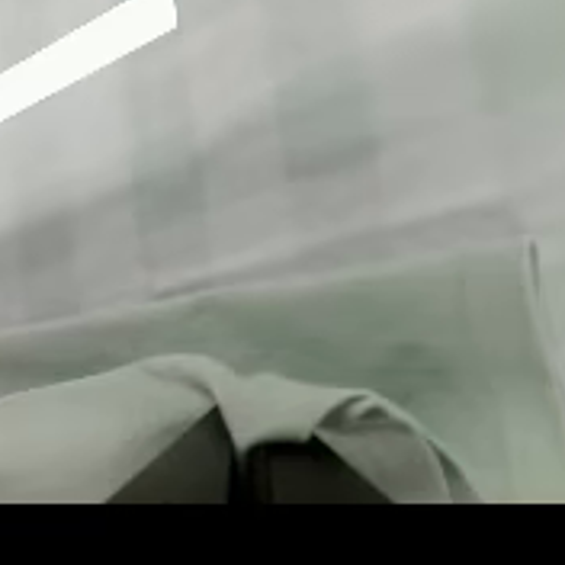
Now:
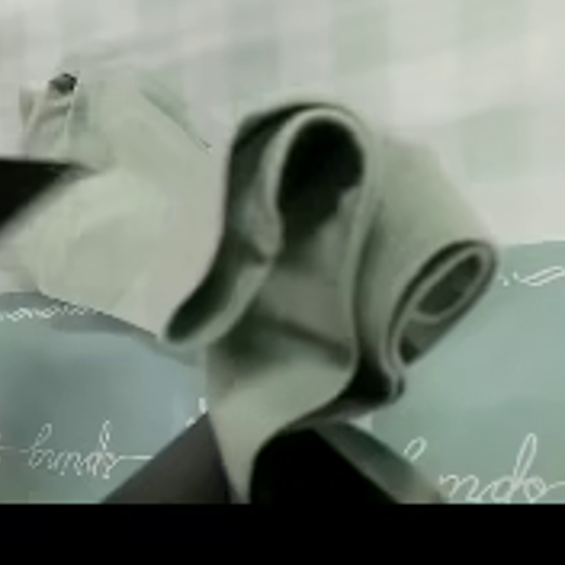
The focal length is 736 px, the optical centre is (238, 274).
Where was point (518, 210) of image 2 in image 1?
out of view
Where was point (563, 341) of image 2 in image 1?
out of view
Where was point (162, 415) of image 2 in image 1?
out of view
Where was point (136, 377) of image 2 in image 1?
out of view
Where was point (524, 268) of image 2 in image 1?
out of view
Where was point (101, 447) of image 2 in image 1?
out of view
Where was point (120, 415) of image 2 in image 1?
out of view
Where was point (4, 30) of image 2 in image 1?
out of view
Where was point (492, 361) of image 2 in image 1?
out of view
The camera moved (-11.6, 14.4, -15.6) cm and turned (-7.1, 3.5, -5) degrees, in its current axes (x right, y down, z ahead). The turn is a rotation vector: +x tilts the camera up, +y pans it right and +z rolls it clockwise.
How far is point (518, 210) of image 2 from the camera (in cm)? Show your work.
In image 1: out of view, so can't triangulate
Depth ≈ 42.0 cm
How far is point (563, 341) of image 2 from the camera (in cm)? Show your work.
In image 1: out of view, so can't triangulate
Depth ≈ 40.7 cm
